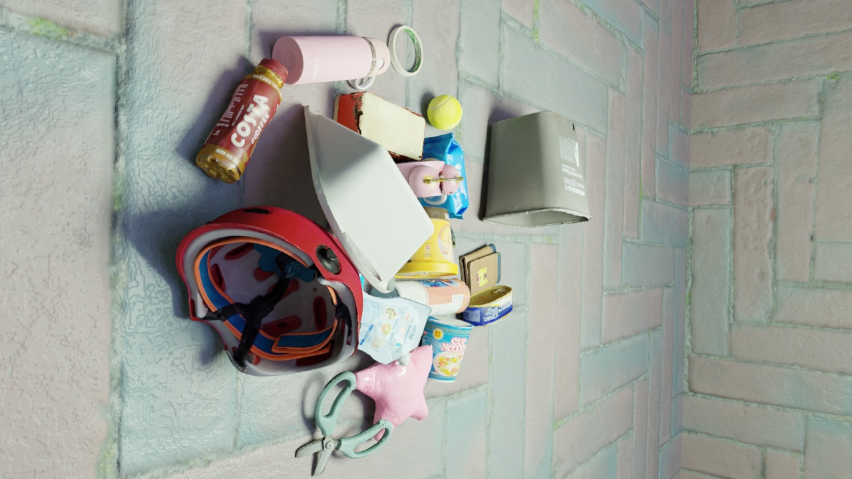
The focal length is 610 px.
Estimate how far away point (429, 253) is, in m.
1.007
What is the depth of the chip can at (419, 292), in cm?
109.8
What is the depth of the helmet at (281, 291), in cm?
77.0
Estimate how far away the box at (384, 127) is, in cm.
100.0
